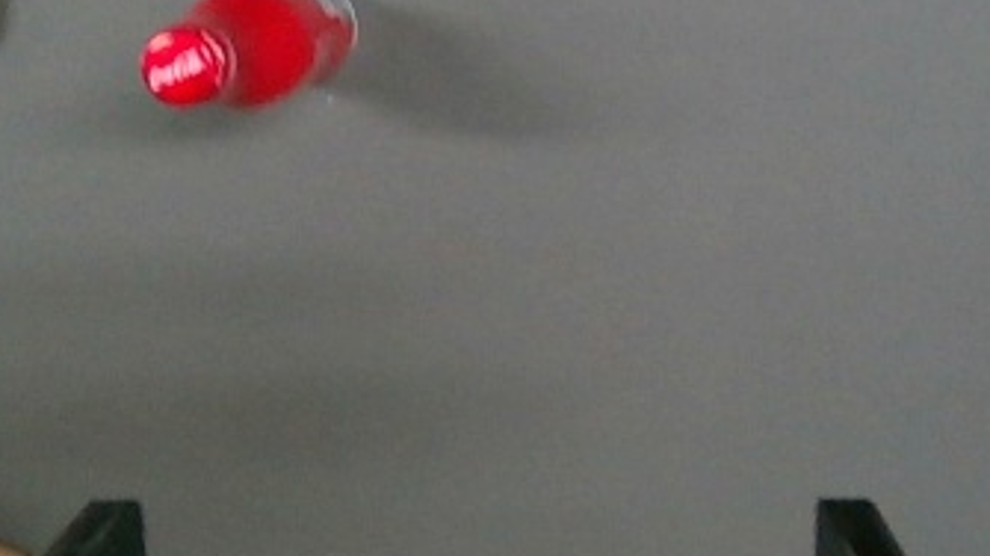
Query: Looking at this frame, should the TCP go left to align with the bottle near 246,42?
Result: Yes.
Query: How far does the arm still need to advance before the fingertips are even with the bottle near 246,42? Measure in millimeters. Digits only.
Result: 274
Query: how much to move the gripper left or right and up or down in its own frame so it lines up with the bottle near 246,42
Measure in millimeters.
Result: left: 100, then up: 50
